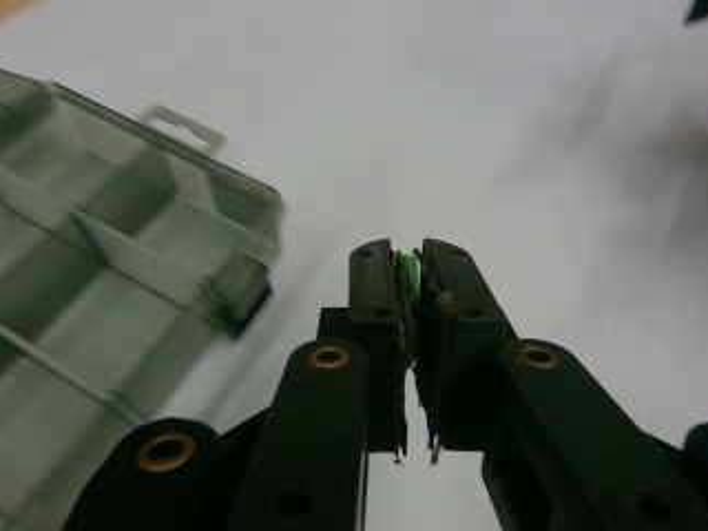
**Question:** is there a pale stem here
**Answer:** No

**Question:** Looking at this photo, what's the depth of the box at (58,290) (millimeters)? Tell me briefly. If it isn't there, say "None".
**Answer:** From the viewpoint of this photo, the box at (58,290) is 198 mm away.

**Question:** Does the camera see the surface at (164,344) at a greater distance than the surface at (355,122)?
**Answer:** No

